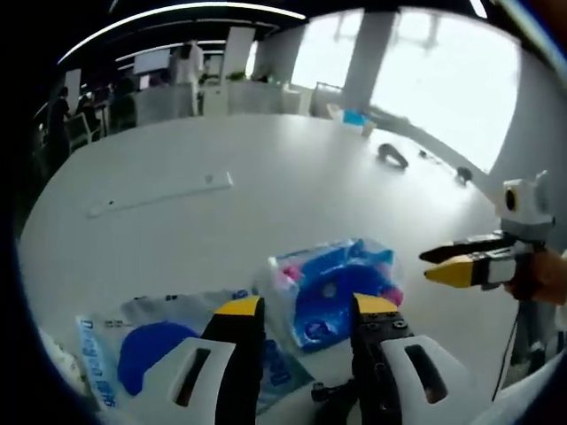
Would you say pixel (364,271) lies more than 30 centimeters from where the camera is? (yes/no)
no
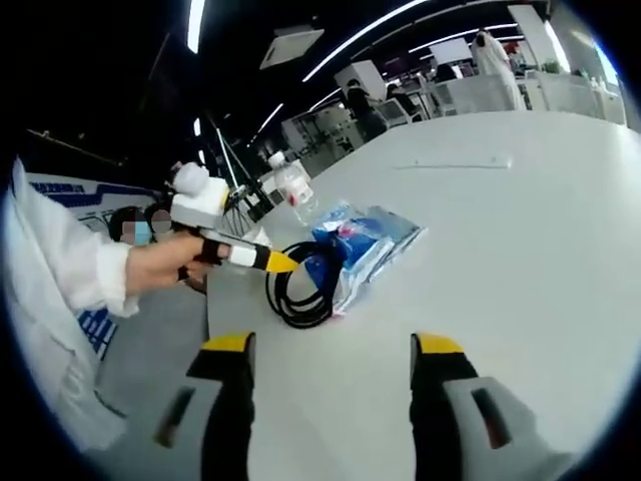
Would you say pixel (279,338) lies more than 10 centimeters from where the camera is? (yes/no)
yes
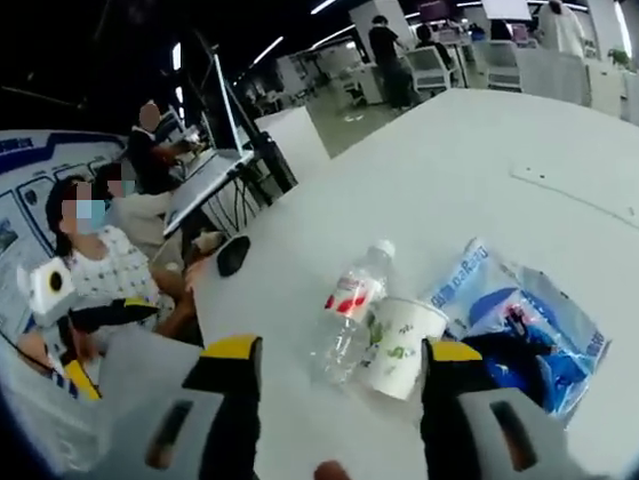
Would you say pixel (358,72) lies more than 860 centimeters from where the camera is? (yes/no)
no
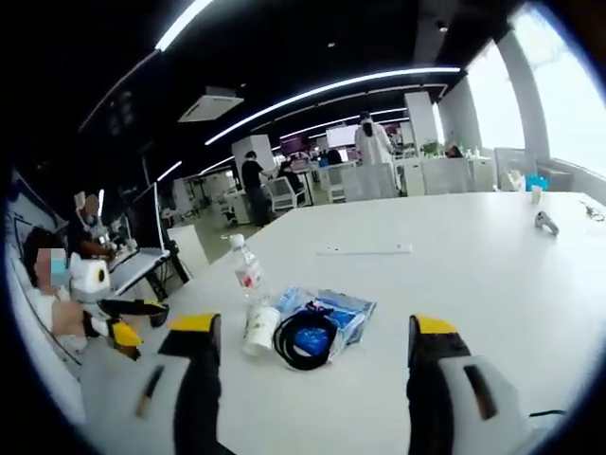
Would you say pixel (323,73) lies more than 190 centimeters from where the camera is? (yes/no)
yes
